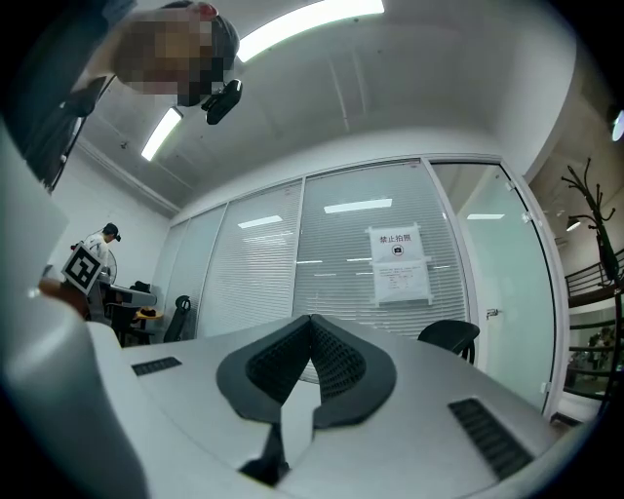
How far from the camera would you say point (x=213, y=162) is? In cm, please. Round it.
about 226 cm
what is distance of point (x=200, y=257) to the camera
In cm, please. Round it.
about 153 cm
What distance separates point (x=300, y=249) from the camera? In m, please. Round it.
about 1.05 m
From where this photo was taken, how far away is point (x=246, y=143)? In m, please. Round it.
about 2.01 m
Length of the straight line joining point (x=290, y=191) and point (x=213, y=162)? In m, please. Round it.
about 2.21 m
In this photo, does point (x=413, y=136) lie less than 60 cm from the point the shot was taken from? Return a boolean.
false
